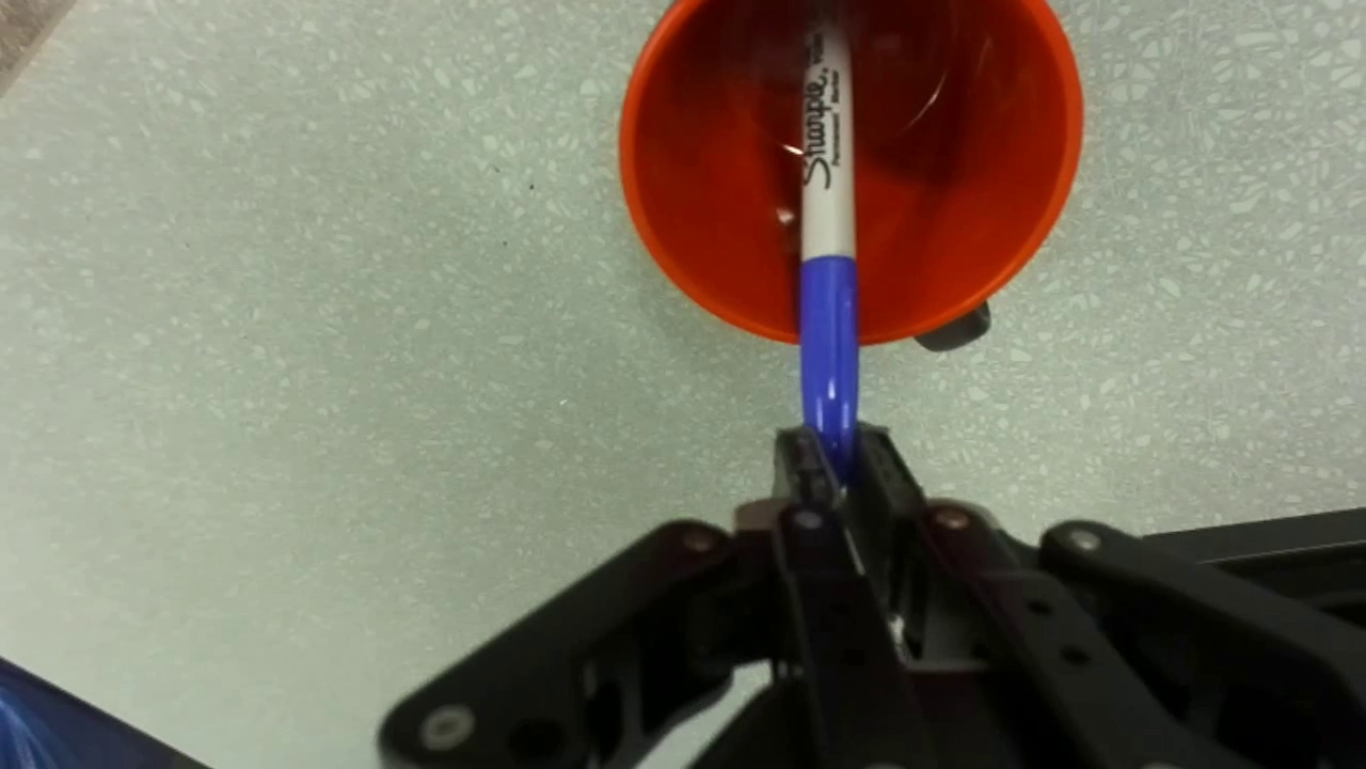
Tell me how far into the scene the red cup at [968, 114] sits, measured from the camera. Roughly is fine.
The red cup at [968, 114] sits 20 centimeters from the camera.
